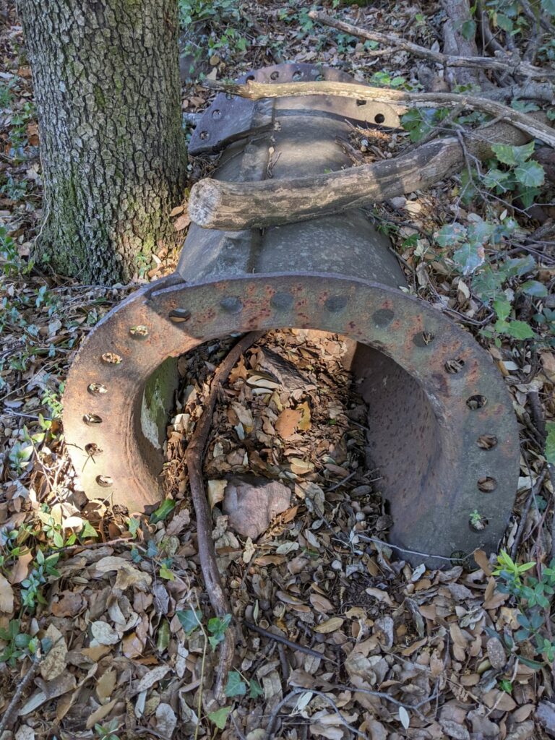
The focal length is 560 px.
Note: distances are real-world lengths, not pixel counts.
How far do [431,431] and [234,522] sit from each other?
0.96 metres

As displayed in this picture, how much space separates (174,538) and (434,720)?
1184mm

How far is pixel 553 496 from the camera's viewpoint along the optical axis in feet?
7.73

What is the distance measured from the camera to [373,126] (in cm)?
316

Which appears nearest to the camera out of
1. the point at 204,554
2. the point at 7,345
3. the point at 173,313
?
the point at 173,313

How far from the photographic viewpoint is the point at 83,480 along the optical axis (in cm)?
231

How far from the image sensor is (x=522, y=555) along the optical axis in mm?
2287

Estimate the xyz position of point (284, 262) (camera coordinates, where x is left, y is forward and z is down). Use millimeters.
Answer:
(-24, 1976, -380)

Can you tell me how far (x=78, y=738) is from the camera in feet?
5.94

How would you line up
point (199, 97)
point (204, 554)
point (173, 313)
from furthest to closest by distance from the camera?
point (199, 97), point (204, 554), point (173, 313)

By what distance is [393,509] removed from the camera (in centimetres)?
262

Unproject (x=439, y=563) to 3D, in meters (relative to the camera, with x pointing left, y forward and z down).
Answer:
(-0.69, 2.37, 0.82)

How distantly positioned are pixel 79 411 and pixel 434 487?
1.47 metres

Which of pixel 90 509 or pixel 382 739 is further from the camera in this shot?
pixel 90 509

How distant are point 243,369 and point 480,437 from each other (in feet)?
4.47

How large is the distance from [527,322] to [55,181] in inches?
97.9

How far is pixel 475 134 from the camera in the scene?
2.63 meters

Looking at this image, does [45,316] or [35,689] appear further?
[45,316]

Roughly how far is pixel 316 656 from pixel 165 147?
2.48 metres

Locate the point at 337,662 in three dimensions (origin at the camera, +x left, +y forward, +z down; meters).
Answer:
(-0.23, 2.14, 1.12)

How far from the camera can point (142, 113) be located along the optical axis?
107 inches

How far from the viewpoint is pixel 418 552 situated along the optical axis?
2400mm

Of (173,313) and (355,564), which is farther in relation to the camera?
(355,564)
